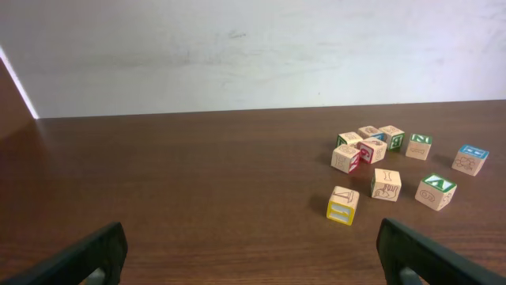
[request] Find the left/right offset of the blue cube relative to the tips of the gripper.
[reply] right by 32.3 cm
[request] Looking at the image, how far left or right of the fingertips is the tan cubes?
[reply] right by 10.8 cm
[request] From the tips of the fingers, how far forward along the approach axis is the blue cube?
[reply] 25.8 cm
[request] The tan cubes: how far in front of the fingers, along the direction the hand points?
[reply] 16.9 cm
